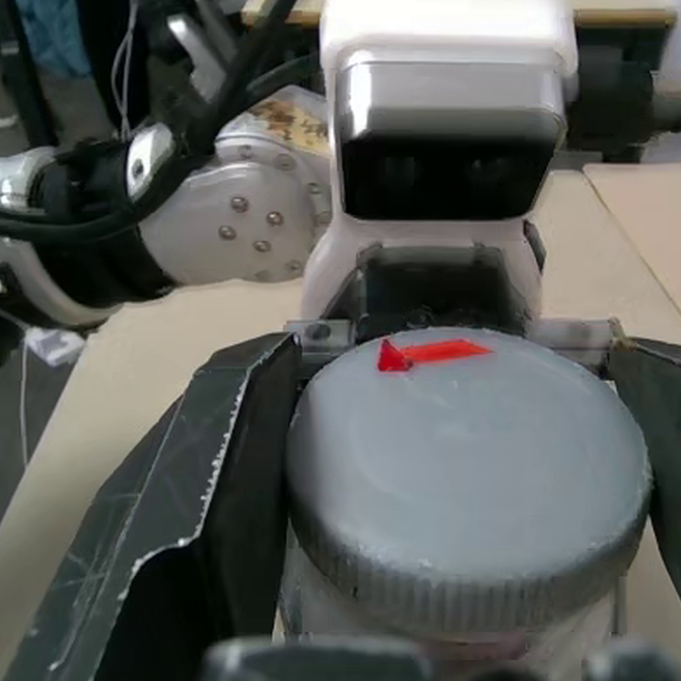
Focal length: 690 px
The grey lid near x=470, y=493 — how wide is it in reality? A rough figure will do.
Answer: 4 centimetres wide.
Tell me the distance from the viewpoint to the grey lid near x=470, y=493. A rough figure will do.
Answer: The depth is 8 centimetres.
